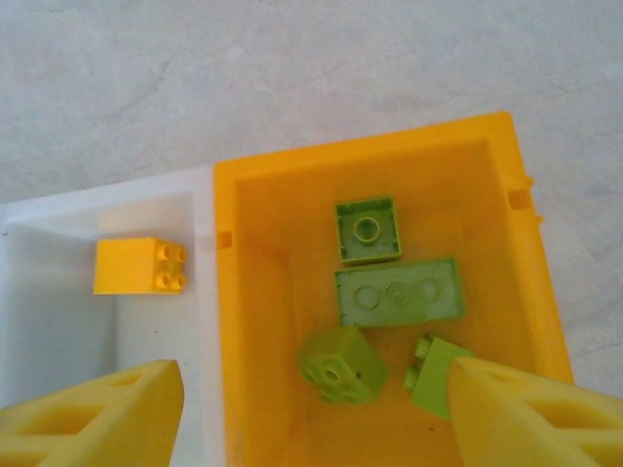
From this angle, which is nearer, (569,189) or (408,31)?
(569,189)

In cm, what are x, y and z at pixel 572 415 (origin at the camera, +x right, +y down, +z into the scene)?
(4.9, 3.3, 7.0)

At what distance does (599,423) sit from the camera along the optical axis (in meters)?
0.06

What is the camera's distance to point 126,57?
0.949ft

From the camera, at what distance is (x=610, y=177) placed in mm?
199

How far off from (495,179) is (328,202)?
7.9 cm

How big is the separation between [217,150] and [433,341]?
0.586 ft

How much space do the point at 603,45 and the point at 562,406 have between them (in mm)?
229

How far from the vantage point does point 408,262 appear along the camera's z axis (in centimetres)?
19.1

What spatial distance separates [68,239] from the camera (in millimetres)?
217

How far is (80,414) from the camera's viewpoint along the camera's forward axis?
0.07m

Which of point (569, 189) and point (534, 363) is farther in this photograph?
point (569, 189)

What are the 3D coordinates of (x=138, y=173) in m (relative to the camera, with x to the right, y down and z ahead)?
(-0.118, -0.043, 0.268)

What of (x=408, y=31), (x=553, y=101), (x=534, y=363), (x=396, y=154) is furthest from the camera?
(x=408, y=31)

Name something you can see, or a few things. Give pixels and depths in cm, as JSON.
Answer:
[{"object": "orange-yellow bin", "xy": [226, 321], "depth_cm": 14.9}, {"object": "green lego", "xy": [341, 365], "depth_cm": 16.4}]

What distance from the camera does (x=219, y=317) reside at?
0.15 metres

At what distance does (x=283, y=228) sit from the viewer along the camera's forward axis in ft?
0.71

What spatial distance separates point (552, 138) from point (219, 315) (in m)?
0.20
